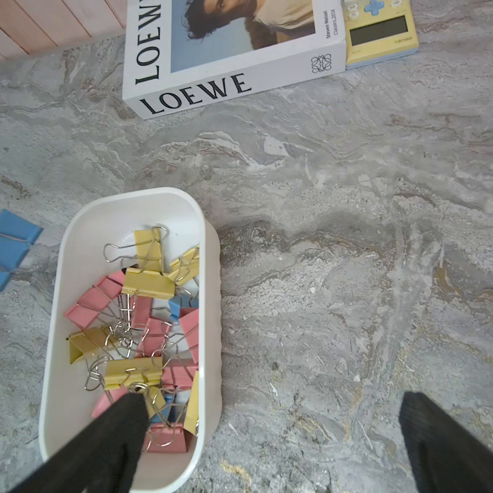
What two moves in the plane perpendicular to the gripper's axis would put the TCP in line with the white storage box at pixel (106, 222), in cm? left 19.0, then down 2.8
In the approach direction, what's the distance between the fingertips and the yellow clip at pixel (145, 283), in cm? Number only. 18.7
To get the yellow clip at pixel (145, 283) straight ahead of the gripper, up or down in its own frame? down
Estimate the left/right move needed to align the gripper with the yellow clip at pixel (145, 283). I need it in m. left 0.140
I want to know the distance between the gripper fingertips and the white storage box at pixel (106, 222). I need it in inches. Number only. 11.7
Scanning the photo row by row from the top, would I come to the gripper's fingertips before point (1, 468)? yes
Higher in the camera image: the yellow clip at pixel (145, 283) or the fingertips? the yellow clip at pixel (145, 283)
